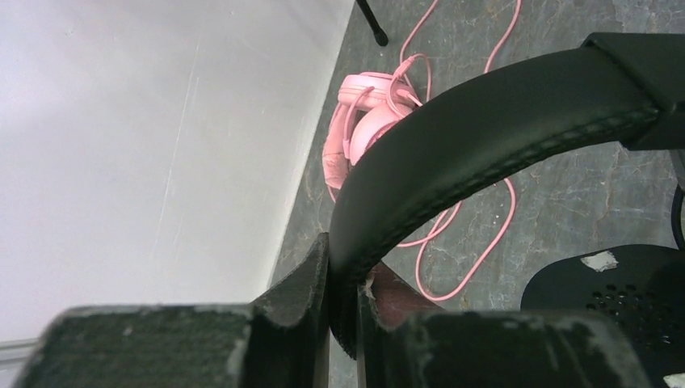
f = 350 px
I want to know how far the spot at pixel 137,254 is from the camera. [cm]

61.2 centimetres

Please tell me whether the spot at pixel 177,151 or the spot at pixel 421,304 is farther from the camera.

the spot at pixel 177,151

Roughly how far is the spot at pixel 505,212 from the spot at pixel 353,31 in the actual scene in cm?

43.3 centimetres

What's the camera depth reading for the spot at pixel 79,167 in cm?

52.0 centimetres

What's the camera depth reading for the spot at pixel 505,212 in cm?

37.9 centimetres

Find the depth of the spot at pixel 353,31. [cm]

62.9 centimetres

